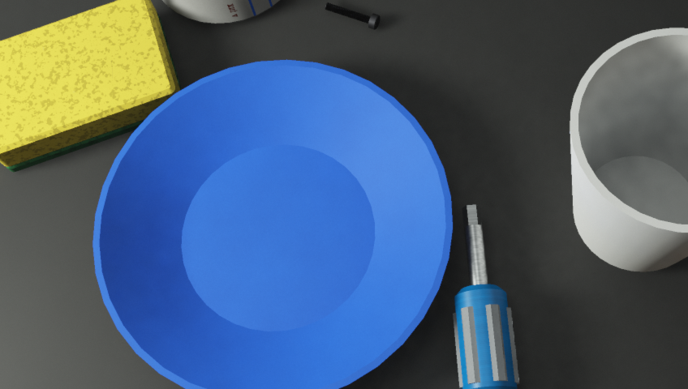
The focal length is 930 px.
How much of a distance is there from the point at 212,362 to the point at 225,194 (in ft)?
0.27

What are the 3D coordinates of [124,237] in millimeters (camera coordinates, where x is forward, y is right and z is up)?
(428, -101, -20)

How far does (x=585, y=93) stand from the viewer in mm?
351

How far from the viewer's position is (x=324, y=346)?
1.337ft

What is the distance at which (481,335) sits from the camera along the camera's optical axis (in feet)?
1.28

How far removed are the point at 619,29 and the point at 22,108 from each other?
0.29 meters

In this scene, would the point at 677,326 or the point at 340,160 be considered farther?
the point at 340,160

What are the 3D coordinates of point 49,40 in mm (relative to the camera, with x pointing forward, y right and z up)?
(462, -146, 76)

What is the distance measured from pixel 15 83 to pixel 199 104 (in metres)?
0.09

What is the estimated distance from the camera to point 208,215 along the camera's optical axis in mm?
443

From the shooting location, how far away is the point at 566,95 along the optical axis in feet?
1.47

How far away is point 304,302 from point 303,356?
27 millimetres

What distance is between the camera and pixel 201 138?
449 mm

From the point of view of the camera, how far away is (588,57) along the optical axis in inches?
17.91

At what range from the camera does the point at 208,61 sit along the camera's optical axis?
1.564 ft

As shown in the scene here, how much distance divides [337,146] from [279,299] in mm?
78

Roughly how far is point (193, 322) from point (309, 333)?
0.05 metres

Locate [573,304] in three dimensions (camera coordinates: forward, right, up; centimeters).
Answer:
(41.3, 10.1, -4.9)

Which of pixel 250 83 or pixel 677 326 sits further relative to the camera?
pixel 250 83

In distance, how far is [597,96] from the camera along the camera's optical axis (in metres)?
0.37
